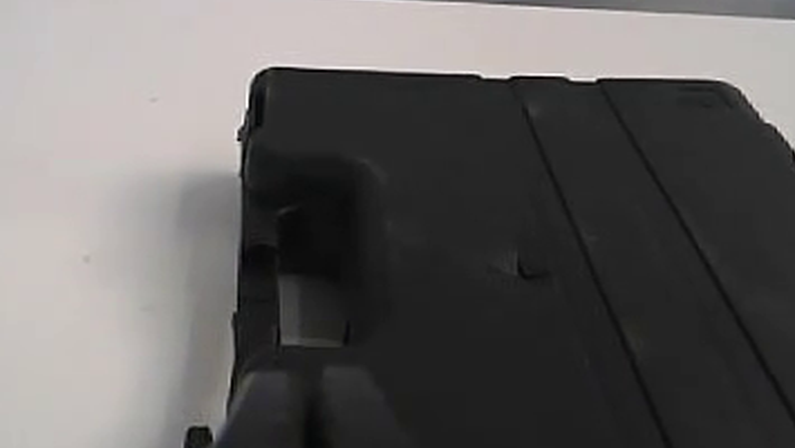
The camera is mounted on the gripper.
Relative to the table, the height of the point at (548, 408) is 59 mm.
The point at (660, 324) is 58 mm above the table.
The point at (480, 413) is 60 mm above the table.
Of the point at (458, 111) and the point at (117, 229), the point at (458, 111) is higher.
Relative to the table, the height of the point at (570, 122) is 57 mm.
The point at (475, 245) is 59 mm above the table.
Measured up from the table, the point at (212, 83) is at 0 mm.
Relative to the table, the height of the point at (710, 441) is 57 mm.
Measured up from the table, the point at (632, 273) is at 58 mm.
